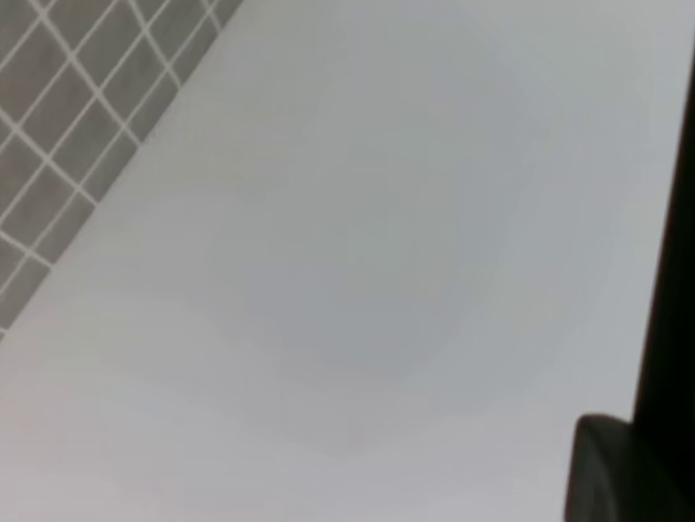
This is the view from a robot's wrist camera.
Say the depth of the surface at (553, 307). Report lengths in cm. Reply in plain English.
The surface at (553, 307) appears at a camera distance of 49.9cm.
Camera distance of the surface at (166, 259), in cm? Reply in plain English.
Relative to the camera, the surface at (166, 259) sits at a depth of 51.5cm.
how far between the surface at (640, 113) and the surface at (553, 307)
Report lengths in cm. Reply in plain English.
The distance of the surface at (640, 113) from the surface at (553, 307) is about 13.9cm.
From this vantage point, how far off is the surface at (640, 113), in cm? Reply in plain English.
The estimated depth of the surface at (640, 113) from the camera is 51.5cm.
